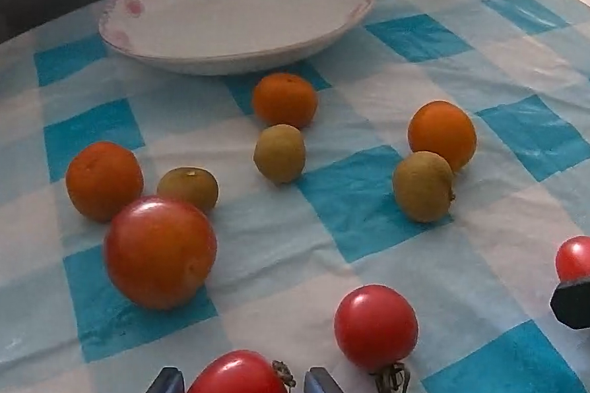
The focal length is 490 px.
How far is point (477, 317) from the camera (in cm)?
17.1
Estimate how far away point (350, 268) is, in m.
0.191
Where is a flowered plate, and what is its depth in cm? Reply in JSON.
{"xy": [239, 9], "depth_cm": 31.2}
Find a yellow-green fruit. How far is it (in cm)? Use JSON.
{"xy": [422, 181], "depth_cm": 18.7}
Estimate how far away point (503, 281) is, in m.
0.179
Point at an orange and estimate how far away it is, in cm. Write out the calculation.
Position in the image: (103, 175)
Edge pixels: (72, 203), (133, 155)
Apparent size = sqrt((133 - 72)^2 + (203 - 155)^2) = 78 px
Actual size ≈ 3.5 cm
Distance = focal length * actual size / apparent size = 490 * 3.5 / 78 = 22.0 cm
